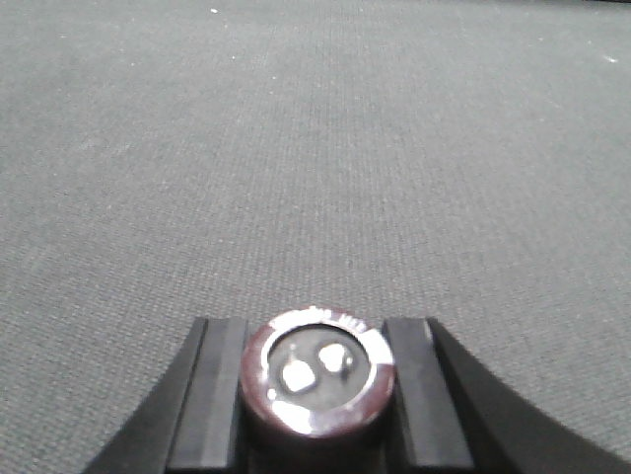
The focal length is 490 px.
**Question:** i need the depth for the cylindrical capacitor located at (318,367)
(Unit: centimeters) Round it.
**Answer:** approximately 9 cm

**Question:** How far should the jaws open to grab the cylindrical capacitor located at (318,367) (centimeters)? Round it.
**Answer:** approximately 3 cm

